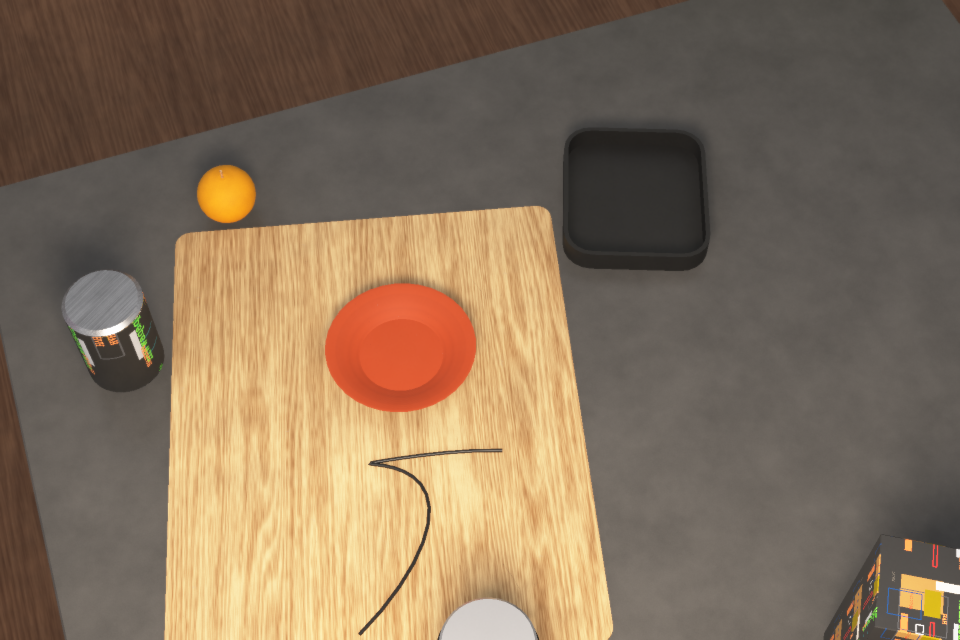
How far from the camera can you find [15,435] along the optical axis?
92.01 inches

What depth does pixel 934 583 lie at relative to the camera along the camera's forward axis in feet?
3.376

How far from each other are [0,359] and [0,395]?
72mm

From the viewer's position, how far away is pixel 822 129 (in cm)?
153.6

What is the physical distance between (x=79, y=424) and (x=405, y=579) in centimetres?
35.3

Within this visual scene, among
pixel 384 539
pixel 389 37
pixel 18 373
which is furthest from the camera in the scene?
pixel 389 37

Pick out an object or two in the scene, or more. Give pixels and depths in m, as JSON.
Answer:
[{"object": "plate", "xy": [400, 347], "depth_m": 1.380}]

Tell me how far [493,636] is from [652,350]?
1.344 ft

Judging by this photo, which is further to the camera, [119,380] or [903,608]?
[119,380]

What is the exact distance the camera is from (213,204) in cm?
142.8

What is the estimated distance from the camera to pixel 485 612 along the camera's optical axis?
1.082m

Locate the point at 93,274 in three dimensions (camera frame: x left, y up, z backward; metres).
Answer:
(0.357, 0.042, -1.303)

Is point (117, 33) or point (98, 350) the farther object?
point (117, 33)

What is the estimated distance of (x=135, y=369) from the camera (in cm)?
133.1

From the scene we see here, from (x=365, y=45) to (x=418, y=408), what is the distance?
1620 millimetres

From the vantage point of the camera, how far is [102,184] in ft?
4.918

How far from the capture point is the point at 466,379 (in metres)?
1.365

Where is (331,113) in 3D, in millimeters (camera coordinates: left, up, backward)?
(163, 227, -1551)
